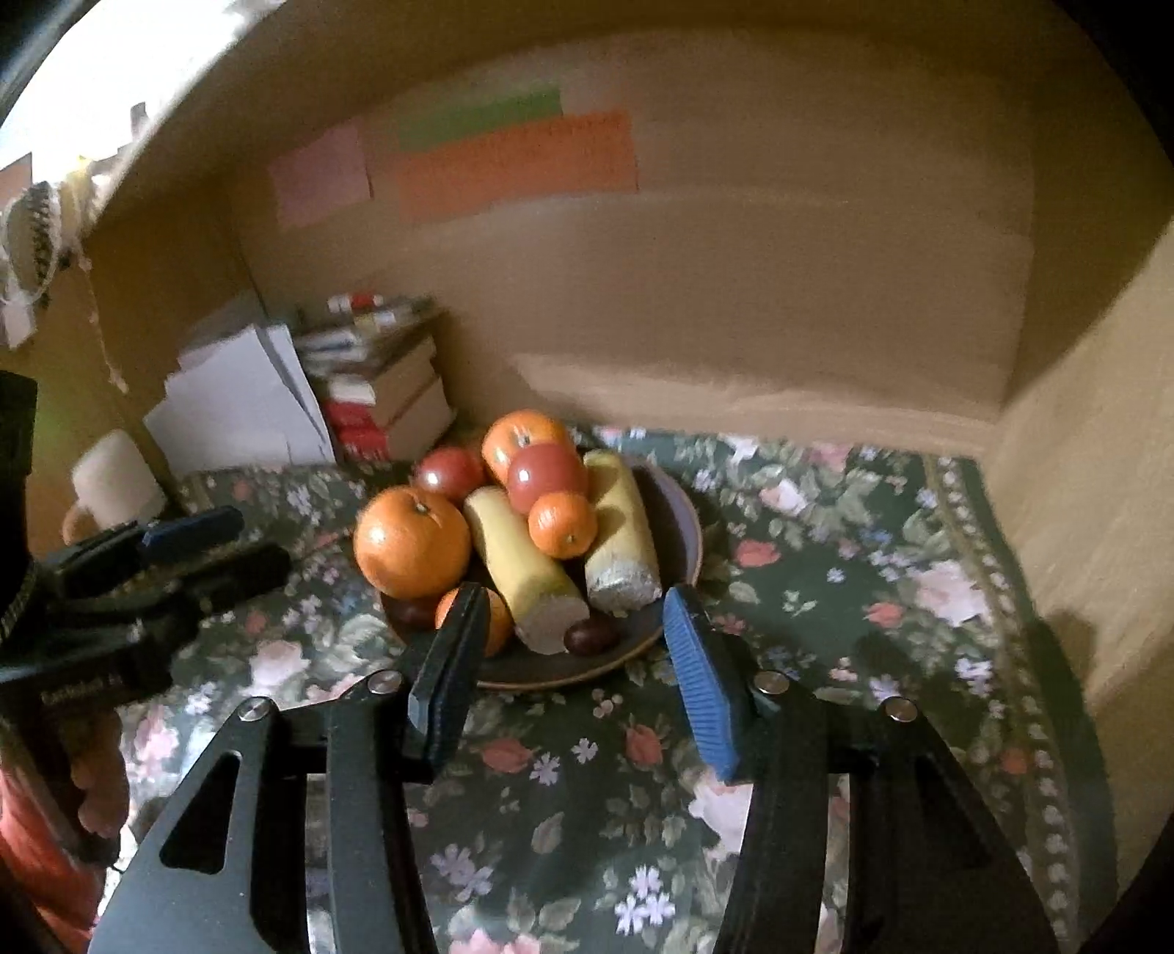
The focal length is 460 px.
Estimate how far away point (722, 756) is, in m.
0.07
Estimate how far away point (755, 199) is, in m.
0.24
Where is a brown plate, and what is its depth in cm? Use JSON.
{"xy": [672, 514], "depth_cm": 27.2}
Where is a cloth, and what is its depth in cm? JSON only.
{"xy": [844, 588], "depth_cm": 22.2}
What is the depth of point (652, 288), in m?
0.31
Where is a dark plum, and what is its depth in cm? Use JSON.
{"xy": [591, 637], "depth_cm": 20.5}
